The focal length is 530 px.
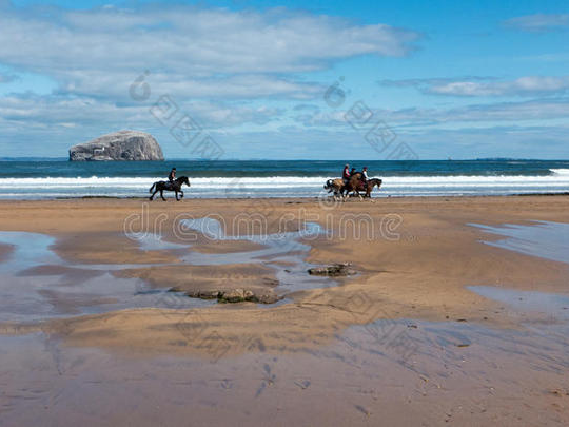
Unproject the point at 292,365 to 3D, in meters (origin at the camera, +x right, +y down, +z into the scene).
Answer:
(0.07, 1.30, 4.50)

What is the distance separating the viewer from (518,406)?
3809 mm

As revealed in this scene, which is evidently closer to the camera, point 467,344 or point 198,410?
point 198,410

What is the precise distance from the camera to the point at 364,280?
805 cm

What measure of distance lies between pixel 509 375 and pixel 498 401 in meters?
0.53

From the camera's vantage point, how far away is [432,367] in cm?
449

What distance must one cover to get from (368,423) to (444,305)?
3.37 m

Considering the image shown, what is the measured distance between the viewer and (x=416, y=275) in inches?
335

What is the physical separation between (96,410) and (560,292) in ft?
20.7

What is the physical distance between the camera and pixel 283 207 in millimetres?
21867

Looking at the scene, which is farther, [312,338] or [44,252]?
[44,252]

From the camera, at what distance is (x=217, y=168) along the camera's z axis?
7407 cm

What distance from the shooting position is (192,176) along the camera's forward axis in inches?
2165

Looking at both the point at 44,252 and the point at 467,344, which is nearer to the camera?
the point at 467,344

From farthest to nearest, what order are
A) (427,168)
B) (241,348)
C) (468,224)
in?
(427,168), (468,224), (241,348)

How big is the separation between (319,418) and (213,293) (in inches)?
139

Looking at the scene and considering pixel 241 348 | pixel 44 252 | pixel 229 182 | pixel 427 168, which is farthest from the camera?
pixel 427 168

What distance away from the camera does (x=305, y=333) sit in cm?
532

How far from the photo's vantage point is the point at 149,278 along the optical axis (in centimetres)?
813

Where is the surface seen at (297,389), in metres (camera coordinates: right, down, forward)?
(0.10, 1.35, 4.03)

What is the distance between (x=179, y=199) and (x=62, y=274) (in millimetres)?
17449

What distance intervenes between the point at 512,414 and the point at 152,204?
2112cm

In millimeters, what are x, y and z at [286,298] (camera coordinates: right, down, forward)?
(19, 1115, 6870)
